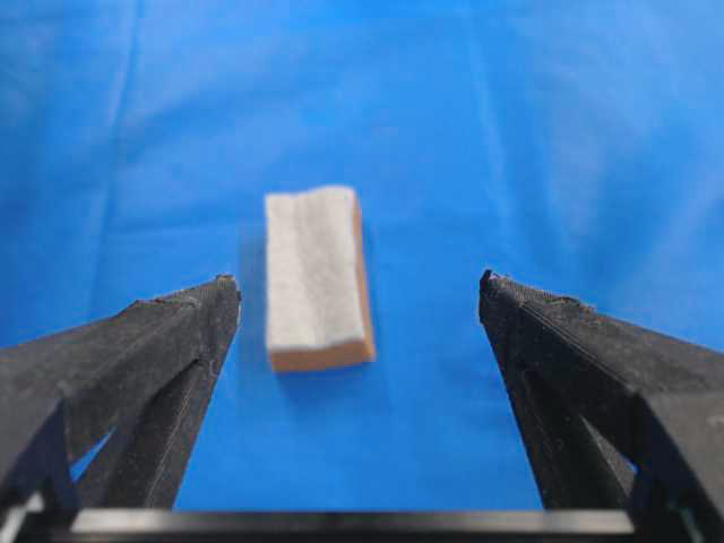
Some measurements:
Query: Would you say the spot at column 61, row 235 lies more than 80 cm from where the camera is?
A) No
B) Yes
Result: A
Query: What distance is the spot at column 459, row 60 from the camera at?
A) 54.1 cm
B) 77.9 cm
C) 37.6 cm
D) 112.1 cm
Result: A
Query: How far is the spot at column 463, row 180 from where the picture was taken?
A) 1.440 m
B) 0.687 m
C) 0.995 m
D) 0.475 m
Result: D
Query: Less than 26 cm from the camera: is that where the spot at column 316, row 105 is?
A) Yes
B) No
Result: B
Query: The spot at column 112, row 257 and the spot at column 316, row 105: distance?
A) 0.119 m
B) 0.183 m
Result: B
